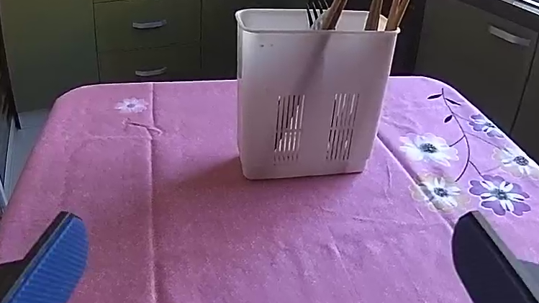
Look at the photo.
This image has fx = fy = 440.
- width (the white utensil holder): 14 centimeters.
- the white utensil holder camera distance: 39 centimeters.
